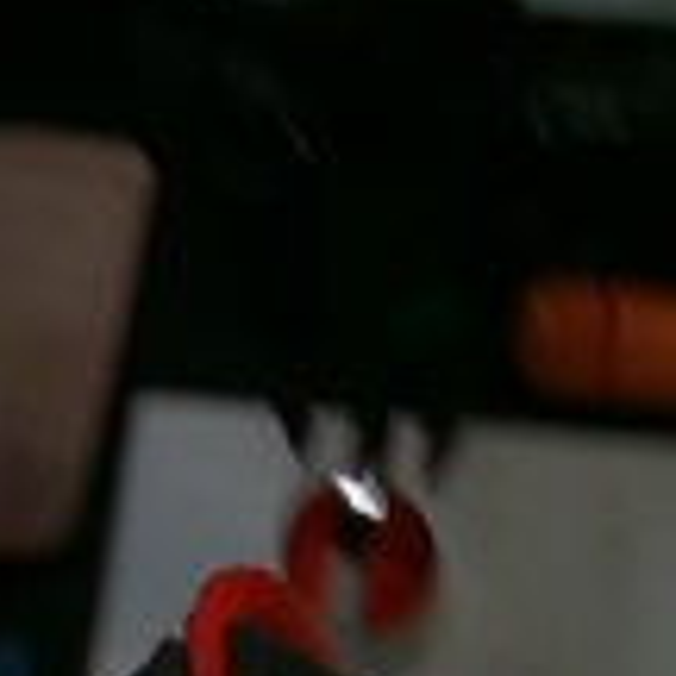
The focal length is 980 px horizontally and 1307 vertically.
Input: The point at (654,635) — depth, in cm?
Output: Close to 30.8 centimeters.
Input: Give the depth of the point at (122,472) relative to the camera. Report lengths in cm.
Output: The depth is 32.6 centimeters.
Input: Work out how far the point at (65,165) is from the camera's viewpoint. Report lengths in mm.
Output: 410 millimeters.
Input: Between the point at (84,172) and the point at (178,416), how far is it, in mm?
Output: I get 110 millimeters.
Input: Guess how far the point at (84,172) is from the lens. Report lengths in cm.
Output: It's about 40.7 centimeters away.
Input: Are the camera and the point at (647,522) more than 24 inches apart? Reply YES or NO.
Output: NO
